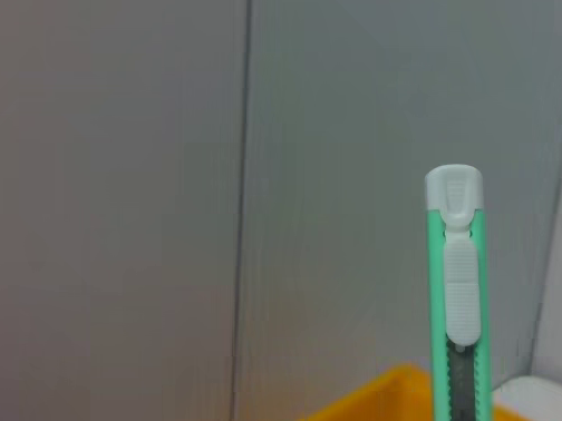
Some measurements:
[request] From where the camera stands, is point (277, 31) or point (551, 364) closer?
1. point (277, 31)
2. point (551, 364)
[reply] 1
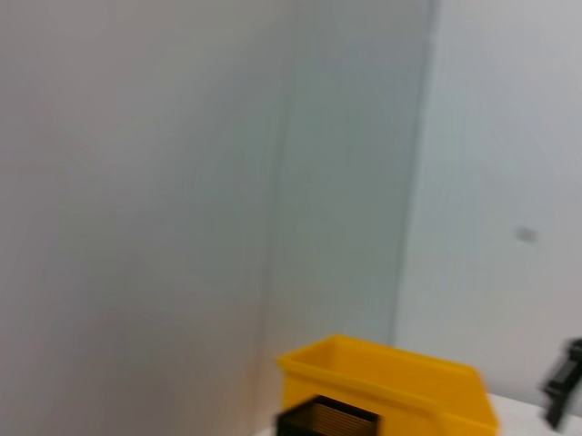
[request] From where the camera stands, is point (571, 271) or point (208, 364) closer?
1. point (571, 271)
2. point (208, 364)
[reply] 2
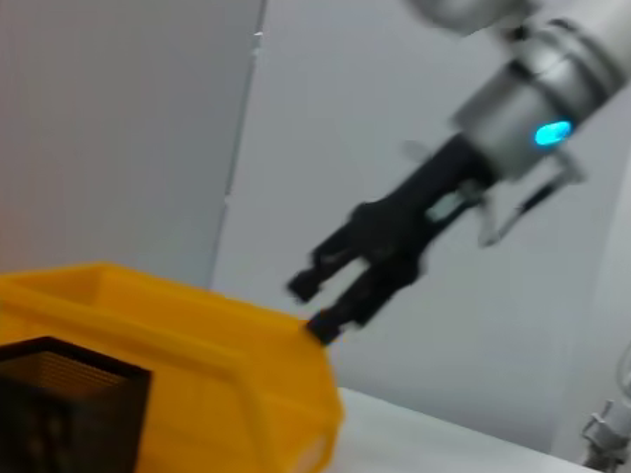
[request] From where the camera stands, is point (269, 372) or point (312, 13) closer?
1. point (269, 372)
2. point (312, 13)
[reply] 1
